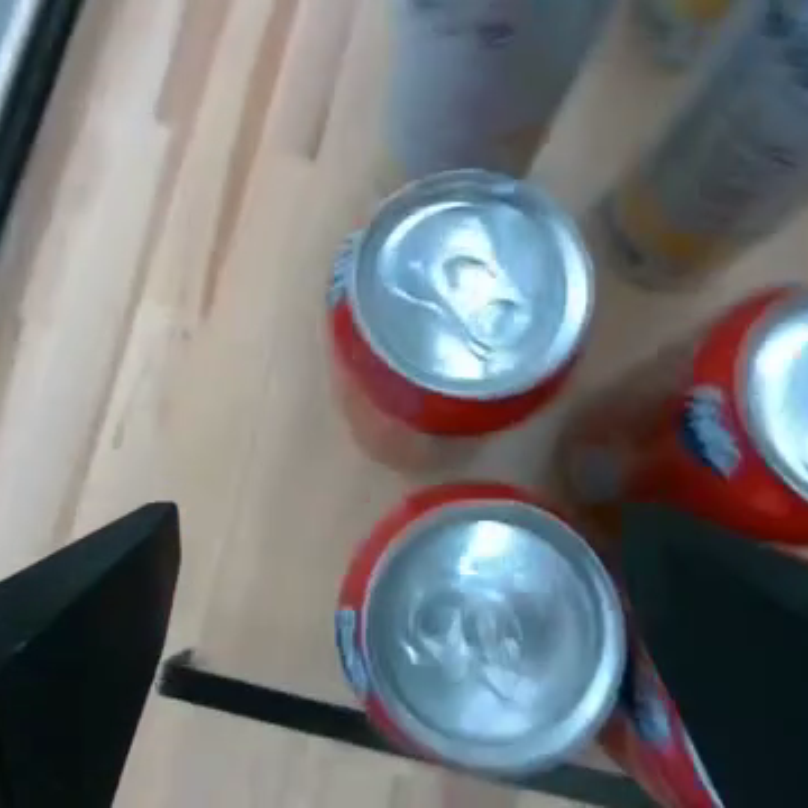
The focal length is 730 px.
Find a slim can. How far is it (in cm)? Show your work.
Position in the image: (461, 281)
Endpoints: (396, 194), (511, 425)
Size in the image = sqrt((511 - 396)^2 + (425 - 194)^2) = 258 px
True size ≈ 6.0 cm
Depth = focal length * true size / size in the image = 730 * 6.0 / 258 = 17.0 cm
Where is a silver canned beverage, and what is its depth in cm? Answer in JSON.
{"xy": [492, 54], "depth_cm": 17.2}
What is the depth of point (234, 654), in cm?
26.6
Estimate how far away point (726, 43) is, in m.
0.194
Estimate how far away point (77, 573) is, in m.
0.080
